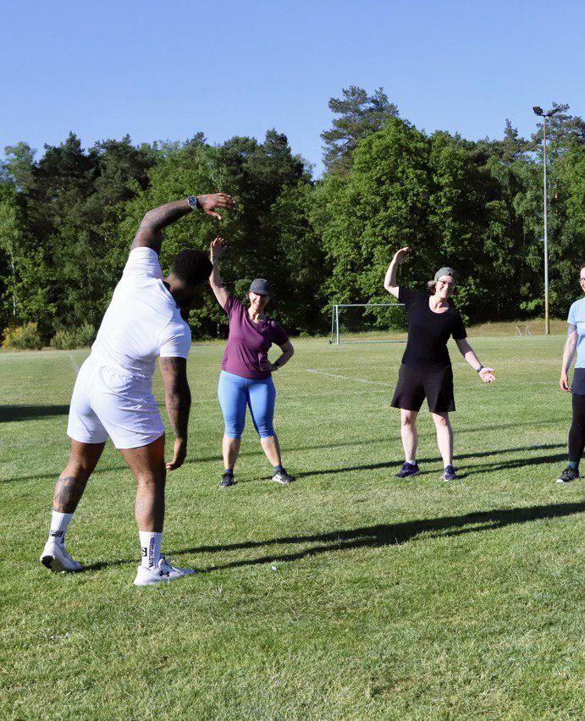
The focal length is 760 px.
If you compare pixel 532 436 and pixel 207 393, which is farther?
pixel 207 393

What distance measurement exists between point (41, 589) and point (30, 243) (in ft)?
216

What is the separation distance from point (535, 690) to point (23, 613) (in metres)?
2.63

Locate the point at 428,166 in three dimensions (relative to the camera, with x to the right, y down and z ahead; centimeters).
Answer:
(1046, -1492, 5866)

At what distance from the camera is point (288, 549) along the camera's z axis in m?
5.34

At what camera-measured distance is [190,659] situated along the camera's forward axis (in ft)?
11.4

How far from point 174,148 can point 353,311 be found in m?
32.5

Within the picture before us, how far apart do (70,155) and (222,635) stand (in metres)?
72.0

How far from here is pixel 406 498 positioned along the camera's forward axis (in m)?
6.81

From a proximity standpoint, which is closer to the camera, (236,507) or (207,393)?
(236,507)

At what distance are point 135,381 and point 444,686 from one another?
7.55 feet

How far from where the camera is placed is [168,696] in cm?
313

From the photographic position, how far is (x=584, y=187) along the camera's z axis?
6191cm

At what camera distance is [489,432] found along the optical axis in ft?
34.4

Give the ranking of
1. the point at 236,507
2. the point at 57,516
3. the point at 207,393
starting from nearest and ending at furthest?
the point at 57,516
the point at 236,507
the point at 207,393

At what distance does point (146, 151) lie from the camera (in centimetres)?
7250

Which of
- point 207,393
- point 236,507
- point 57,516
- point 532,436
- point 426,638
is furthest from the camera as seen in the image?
point 207,393

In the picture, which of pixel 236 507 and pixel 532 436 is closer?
pixel 236 507

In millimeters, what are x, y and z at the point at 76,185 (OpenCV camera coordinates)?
(-19690, -15945, 69688)

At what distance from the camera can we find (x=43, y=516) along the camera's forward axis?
6441mm

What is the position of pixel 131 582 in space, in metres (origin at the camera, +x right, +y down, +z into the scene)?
(-0.97, 1.34, 4.61)

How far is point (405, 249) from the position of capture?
726 cm

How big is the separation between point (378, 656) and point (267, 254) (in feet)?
205
